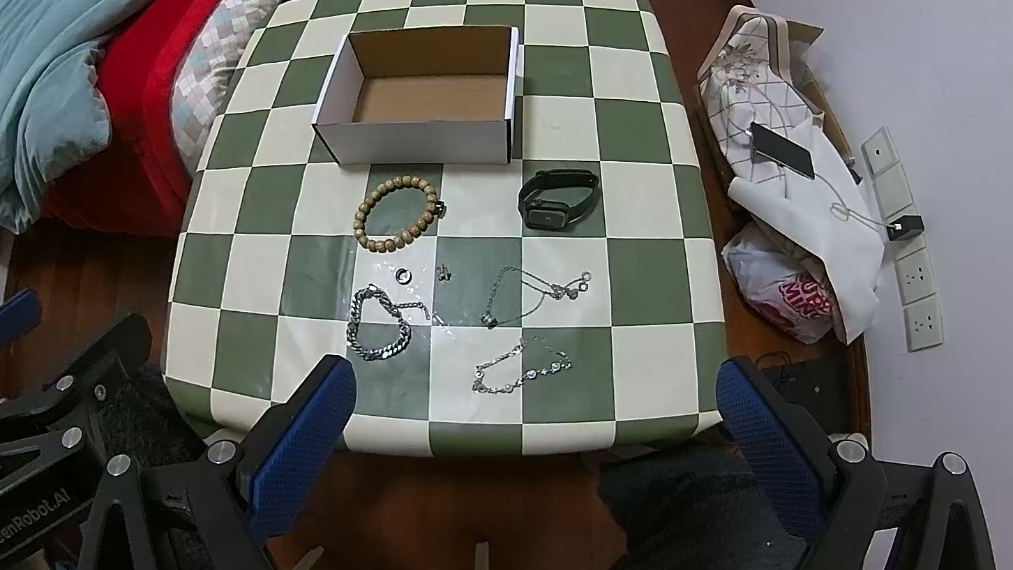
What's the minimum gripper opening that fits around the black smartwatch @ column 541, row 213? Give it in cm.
7.0 cm
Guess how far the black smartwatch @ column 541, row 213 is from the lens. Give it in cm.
36.6 cm
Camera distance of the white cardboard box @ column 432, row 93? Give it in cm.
43.8 cm
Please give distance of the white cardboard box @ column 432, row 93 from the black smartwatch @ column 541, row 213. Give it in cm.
19.1 cm
